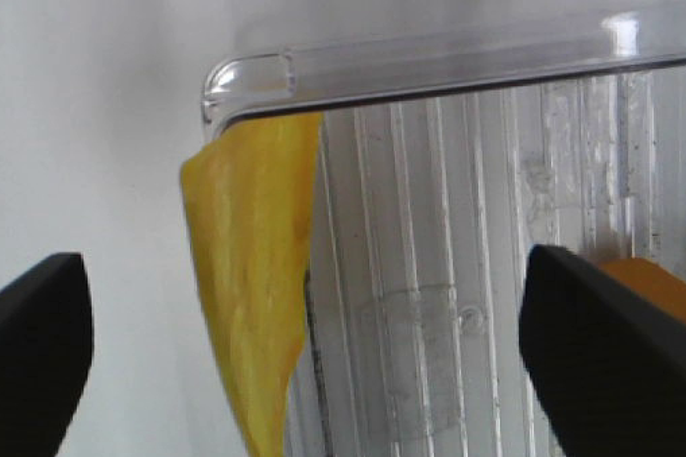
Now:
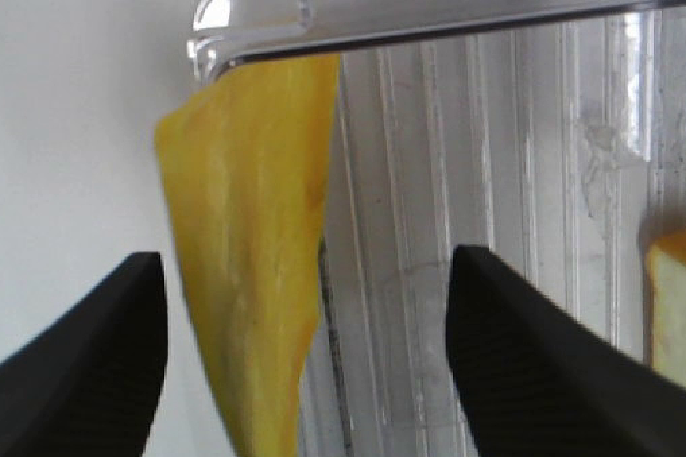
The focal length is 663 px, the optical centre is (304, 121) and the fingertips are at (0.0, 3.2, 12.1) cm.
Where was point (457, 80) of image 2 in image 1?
[419, 134]
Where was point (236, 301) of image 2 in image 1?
[236, 308]
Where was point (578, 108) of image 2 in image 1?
[520, 158]
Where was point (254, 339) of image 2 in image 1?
[249, 342]
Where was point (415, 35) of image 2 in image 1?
[384, 98]
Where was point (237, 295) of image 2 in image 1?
[237, 304]
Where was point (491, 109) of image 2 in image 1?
[448, 158]
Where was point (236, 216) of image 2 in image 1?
[236, 243]
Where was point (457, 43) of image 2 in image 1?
[419, 104]
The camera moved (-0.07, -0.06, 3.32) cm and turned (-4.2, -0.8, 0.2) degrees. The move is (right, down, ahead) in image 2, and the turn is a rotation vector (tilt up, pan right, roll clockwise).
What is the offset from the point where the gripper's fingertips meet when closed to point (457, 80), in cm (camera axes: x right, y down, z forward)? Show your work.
Same point in image 1: (419, 134)
Lens distortion: small
Without the rotation = (419, 134) rotated by (4.2, 0.8, -0.2) degrees = (429, 85)
Parallax in x = 429 − 457 = -28 px
Pixels from centre = 429 − 304 = 125 px
Depth = (focal length × move right − pixels from centre × move ahead) ÷ parallax = (663 × (-0.07) − 125 × 3.32) ÷ (-28) = (-46.41 − 415) ÷ (-28) = -461.41 ÷ (-28) = 16.5 cm
Right of the camera = (x − centre x) × depth ÷ focal length = (457 − 304) × 16.5 ÷ 663 = 3.8 cm
Down from the camera = (y − centre y) × depth ÷ focal length = (80 − 121) × 16.5 ÷ 663 = -1.0 cm
Offset = (right, down, depth) − fingertips = (3.8, -1.0, 16.5) − (0.0, 3.2, 12.1) = (3.8, -4.2, 4.4) cm
Is that point where the fingertips would close? no
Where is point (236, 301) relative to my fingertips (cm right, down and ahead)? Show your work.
Same point in image 1: (236, 308)
Lens distortion: small
Without the rotation = (236, 308) rotated by (4.2, 0.8, -0.2) degrees = (247, 257)
Parallax in y = 257 − 301 = -44 px
Pixels from centre = 257 − 121 = 136 px
Depth = (focal length × move down − pixels from centre × move ahead) ÷ parallax = (663 × (-0.06) − 136 × 3.32) ÷ (-44) = (-39.78 − 451.52) ÷ (-44) = -491.3 ÷ (-44) = 11.2 cm
Right of the camera = (x − centre x) × depth ÷ focal length = (236 − 304) × 11.2 ÷ 663 = -1.1 cm
Down from the camera = (y − centre y) × depth ÷ focal length = (301 − 121) × 11.2 ÷ 663 = 3.0 cm
Offset = (right, down, depth) − fingertips = (-1.1, 3.0, 11.2) − (0.0, 3.2, 12.1) = (-1.1, -0.2, -0.9) cm
Is that point where the fingertips would close? yes
